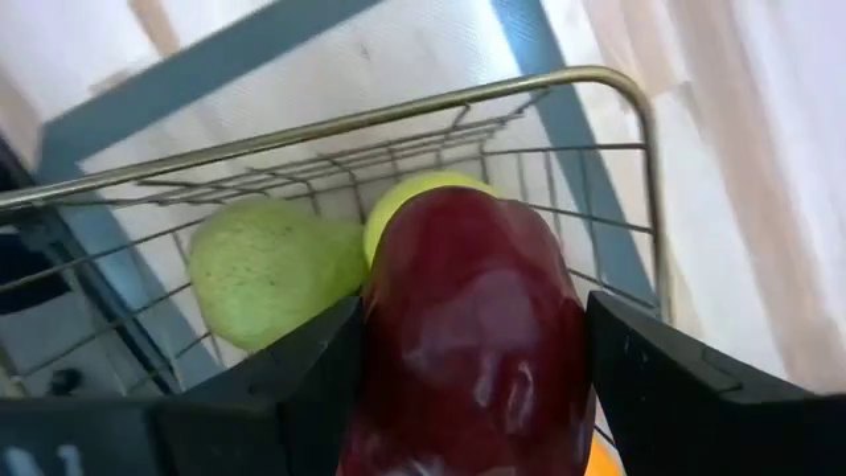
Question: A horizontal line sweeps down the photo from the top edge. Which of the dark red apple or the green pear does it touch first?
Answer: the green pear

Question: If something struck the green pear on its left as seen in the photo, would the green pear move toward the edge or the middle of the frame?
Answer: the middle

Question: If a hook dragged the green pear horizontally until it reached the nearer side edge of the picture, would it move right or left?
Answer: left

Question: Which direction should the dark red apple be pushed, away from the camera or toward the camera, so it ends up the same distance from the lens as the green pear?
Answer: away from the camera

Question: If both were the same real size, which would look bigger in the photo: the dark red apple or the green pear?
Answer: the dark red apple

Question: Turn the image upside down: which of the green pear or the dark red apple would now appear lower?
Answer: the green pear

